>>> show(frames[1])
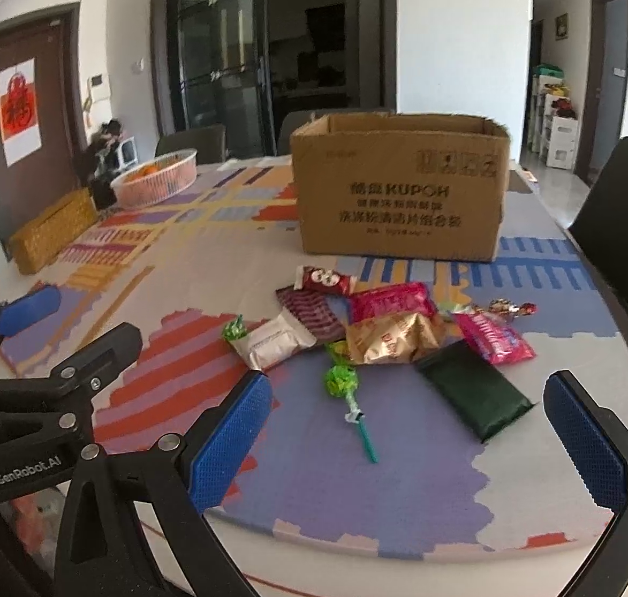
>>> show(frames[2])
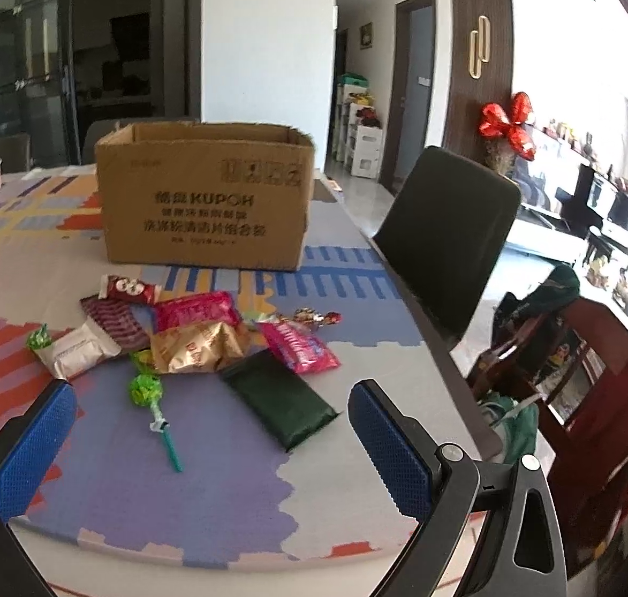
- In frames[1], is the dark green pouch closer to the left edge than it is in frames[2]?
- No
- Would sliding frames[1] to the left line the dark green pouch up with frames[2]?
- Yes
